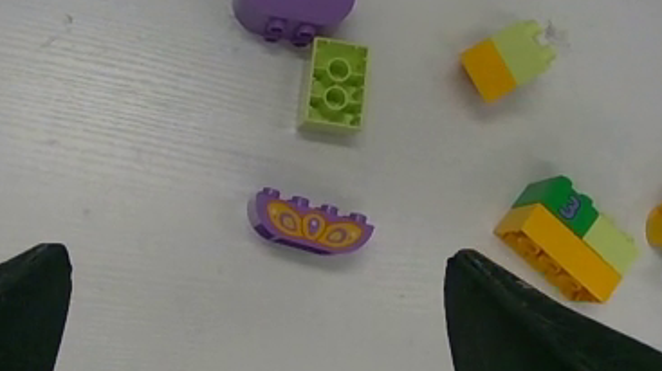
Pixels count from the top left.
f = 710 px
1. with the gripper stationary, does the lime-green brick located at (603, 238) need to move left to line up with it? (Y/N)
Y
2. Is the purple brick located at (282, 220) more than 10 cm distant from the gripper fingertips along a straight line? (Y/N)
Y
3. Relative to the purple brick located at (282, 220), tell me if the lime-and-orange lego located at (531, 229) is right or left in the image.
Right
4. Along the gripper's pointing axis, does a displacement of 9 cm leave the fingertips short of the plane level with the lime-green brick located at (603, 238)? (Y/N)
Y
